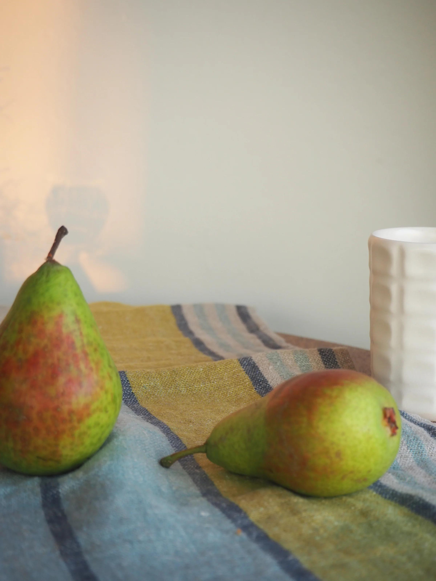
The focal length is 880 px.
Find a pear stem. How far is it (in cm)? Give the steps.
Position in the image: (181, 455)
Edges: (159, 463), (205, 446)
Size in pixels = sqrt((205 - 159)^2 + (463 - 446)^2) = 49 px
Actual size: about 2.4 cm
Distance = focal length * actual size / size in pixels = 880 * 2.4 / 49 = 43.1 cm
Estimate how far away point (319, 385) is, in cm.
40.9
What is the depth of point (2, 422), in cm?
41.1
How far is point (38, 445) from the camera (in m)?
0.410
